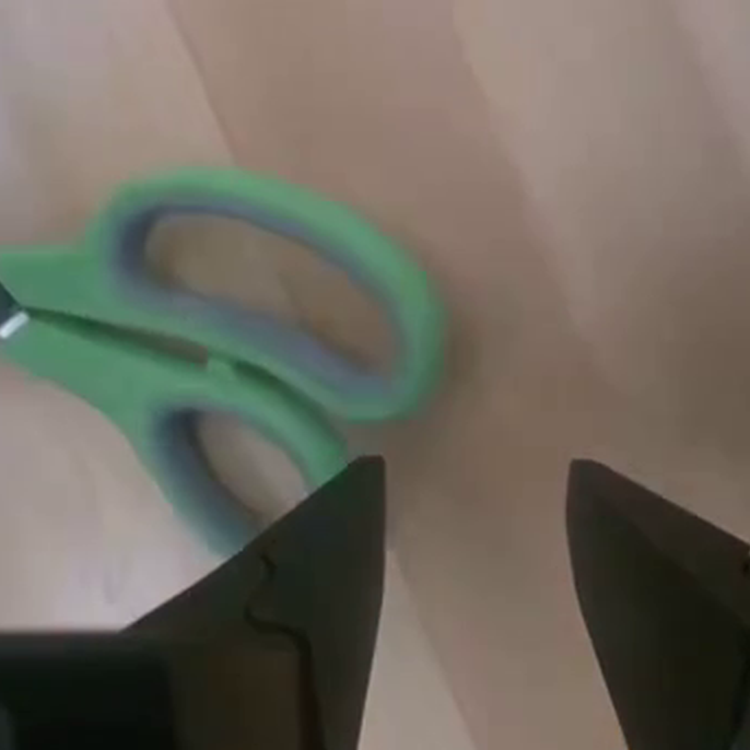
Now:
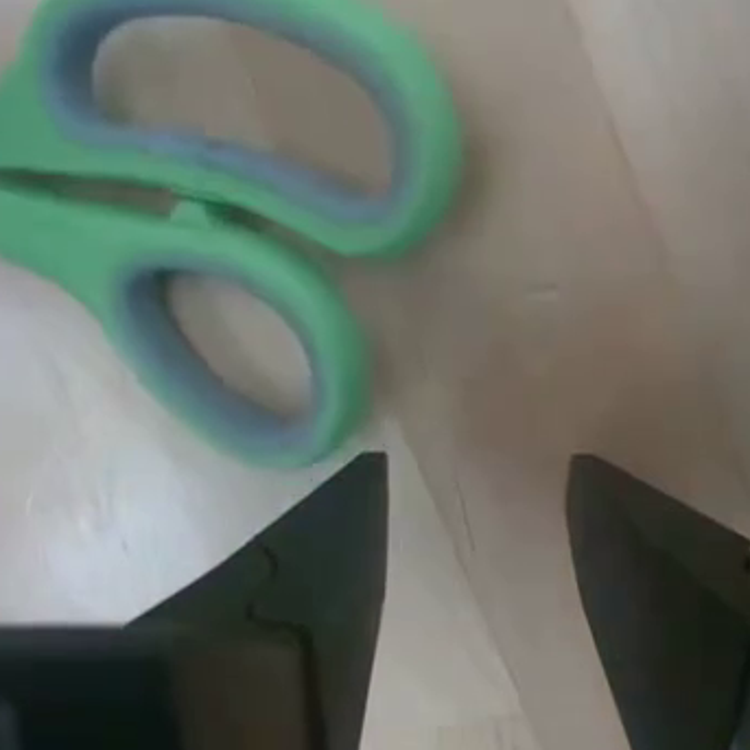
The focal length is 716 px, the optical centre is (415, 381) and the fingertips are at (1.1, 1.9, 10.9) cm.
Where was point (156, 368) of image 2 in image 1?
[182, 489]
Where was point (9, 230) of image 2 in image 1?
[60, 363]
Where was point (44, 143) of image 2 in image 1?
[100, 298]
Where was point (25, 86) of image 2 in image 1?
[90, 253]
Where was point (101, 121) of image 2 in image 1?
[151, 287]
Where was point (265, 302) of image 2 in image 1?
[279, 448]
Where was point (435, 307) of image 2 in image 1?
[425, 461]
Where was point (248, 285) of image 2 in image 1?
[266, 432]
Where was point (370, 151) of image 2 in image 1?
[372, 337]
